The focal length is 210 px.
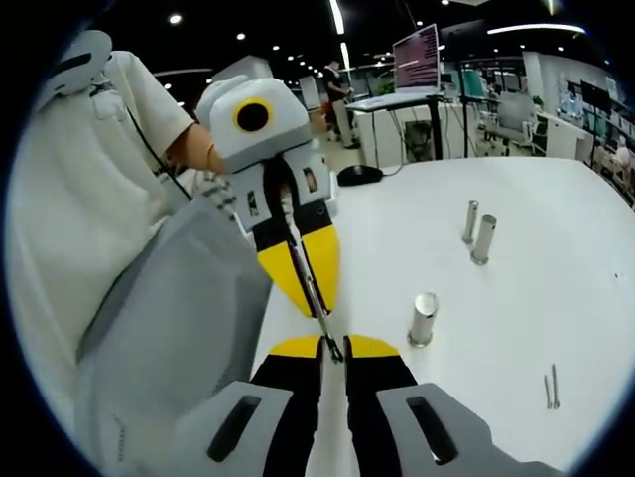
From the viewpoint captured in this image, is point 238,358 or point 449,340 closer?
point 449,340

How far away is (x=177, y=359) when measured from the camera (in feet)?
0.56

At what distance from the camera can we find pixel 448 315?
0.18 meters

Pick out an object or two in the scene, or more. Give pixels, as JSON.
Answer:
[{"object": "thin cotter pin", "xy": [311, 283]}]

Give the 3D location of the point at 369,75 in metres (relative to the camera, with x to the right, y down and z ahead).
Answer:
(1.043, -4.145, 3.897)

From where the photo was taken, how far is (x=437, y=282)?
0.721 ft

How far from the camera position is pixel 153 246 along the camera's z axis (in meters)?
0.20

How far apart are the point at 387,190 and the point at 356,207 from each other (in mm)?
84

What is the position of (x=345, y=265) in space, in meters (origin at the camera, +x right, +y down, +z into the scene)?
(0.025, 0.030, 0.282)

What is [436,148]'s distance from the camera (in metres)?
0.72

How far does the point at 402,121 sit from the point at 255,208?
1924 millimetres

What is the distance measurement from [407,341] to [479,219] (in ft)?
0.78

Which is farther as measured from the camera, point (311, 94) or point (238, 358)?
point (311, 94)

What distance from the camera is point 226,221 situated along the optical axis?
284 millimetres

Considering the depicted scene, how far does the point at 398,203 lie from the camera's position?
36.5 centimetres

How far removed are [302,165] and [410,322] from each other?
18.0cm

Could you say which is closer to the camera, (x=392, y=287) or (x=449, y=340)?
(x=449, y=340)

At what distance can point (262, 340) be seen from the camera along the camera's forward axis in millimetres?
219
